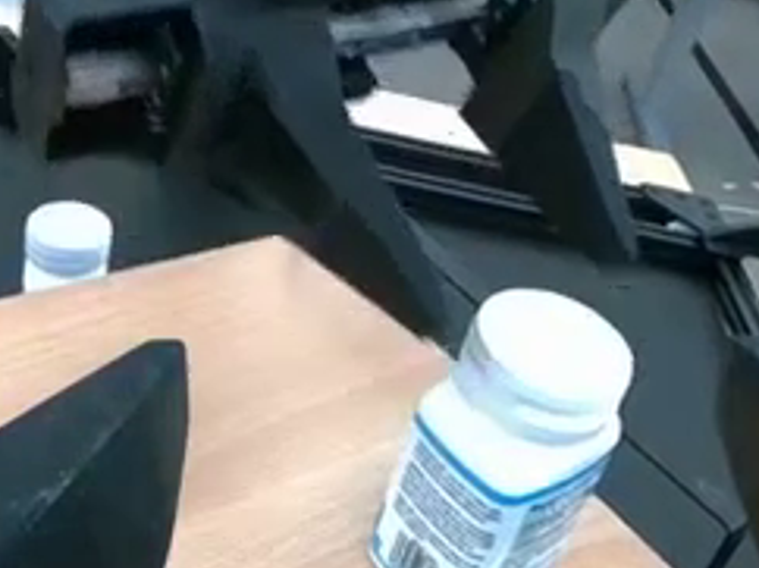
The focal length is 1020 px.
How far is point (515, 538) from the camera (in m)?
0.244
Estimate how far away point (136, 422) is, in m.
0.088
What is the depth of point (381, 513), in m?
0.272
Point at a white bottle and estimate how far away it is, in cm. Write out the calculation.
Location: (519, 418)
Edges: (416, 422), (582, 502)
Size in the image = √((582 - 416)² + (502 - 422)²) = 184 px
True size ≈ 4.6 cm
Distance = focal length × true size / size in the image = 1020 × 4.6 / 184 = 25.5 cm
